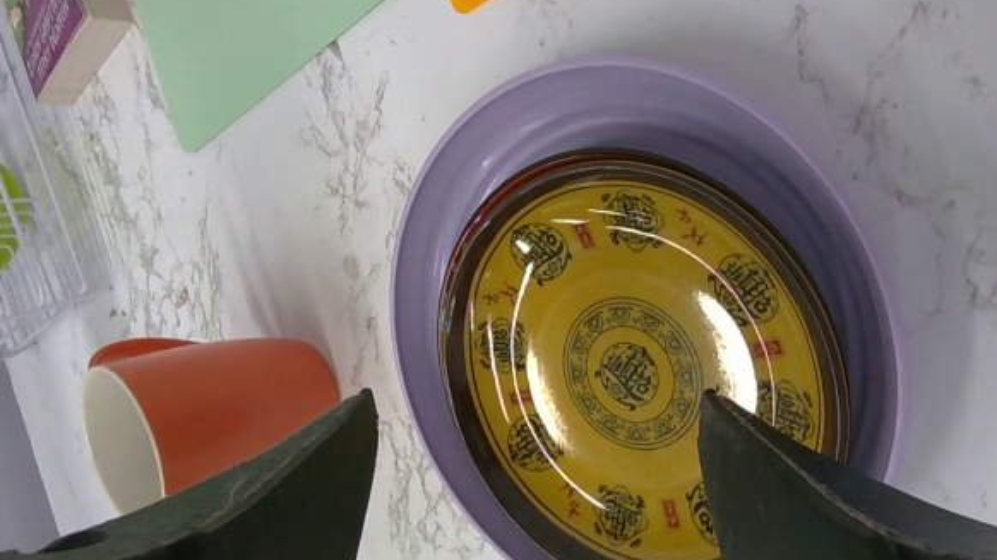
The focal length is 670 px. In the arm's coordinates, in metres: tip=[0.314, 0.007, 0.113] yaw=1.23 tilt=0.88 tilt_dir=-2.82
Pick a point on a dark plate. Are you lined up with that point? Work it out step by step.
Dark plate: at (634, 369)
Spot straight below the gripper: (695, 338)
Error right in the image: about -0.022 m
Error up in the image: about -0.014 m
Image right, in the arm's axes = (cos(yaw), sin(yaw)) = (cos(1.23), sin(1.23)) = (0.334, 0.942)
Image up, in the arm's axes = (-sin(yaw), cos(yaw)) = (-0.942, 0.334)
Move = error right * image right + error up * image up = -0.022 * (0.334, 0.942) + (-0.014) * (-0.942, 0.334) = (0.006, -0.025) m
Goal = tip + move = (0.314, 0.007) + (0.006, -0.025) = (0.320, -0.018) m
Distance to move = sqrt(0.006^2 + (-0.025)^2) = 0.026 m
Lined up (within 0.02 m)? 0.026 >= 0.02, so no
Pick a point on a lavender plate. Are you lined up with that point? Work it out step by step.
Lavender plate: at (429, 283)
Spot straight below the gripper: (695, 338)
Error right in the image: about -0.119 m
Error up in the image: about 0.008 m
Image right, in the arm's axes = (cos(yaw), sin(yaw)) = (cos(1.23), sin(1.23)) = (0.334, 0.942)
Image up, in the arm's axes = (-sin(yaw), cos(yaw)) = (-0.942, 0.334)
Move = error right * image right + error up * image up = -0.119 * (0.334, 0.942) + 0.008 * (-0.942, 0.334) = (-0.047, -0.109) m
Goal = tip + move = (0.314, 0.007) + (-0.047, -0.109) = (0.267, -0.102) m
Distance to move = sqrt((-0.047)^2 + (-0.109)^2) = 0.119 m
Lined up (within 0.02 m)? 0.119 >= 0.02, so no
